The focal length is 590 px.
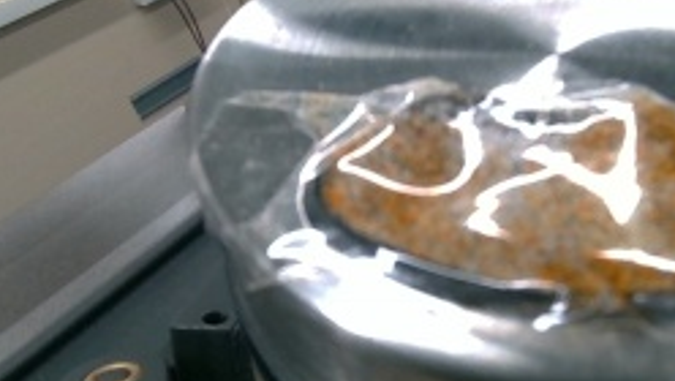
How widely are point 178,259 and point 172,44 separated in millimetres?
905

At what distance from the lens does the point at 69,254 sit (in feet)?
5.793

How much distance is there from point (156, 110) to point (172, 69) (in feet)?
0.351

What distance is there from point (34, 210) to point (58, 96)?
72.1cm

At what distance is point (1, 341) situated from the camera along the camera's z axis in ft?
5.157

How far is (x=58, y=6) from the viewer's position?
1.307 m

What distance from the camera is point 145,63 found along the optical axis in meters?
1.472

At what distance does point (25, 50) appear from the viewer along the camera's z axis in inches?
51.11

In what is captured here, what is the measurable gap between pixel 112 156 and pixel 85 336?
5.010 feet

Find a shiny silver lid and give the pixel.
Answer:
[559,151]

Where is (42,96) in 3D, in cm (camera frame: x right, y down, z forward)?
(-60.8, -19.4, 135.5)

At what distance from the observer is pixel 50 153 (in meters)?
1.411

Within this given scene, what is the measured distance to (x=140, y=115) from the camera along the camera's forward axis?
151.4cm

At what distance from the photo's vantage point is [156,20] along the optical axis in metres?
1.449

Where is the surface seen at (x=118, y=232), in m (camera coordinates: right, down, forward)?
(-0.612, 0.123, 1.792)
